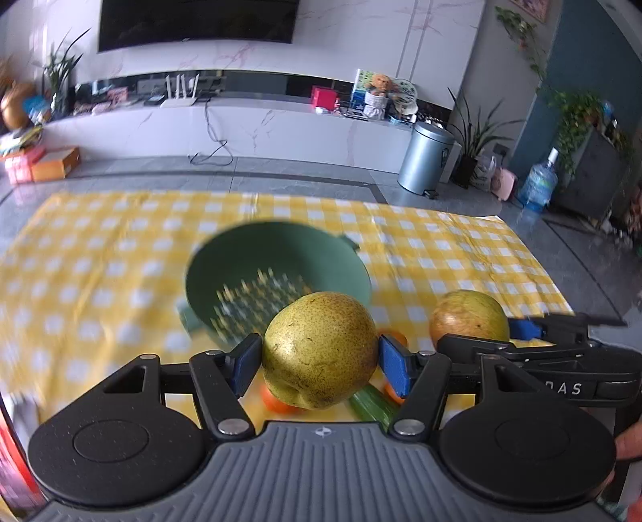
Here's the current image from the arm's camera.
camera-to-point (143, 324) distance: 31 cm.
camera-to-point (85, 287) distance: 33 cm.
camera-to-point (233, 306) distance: 37 cm.
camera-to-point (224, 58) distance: 139 cm.
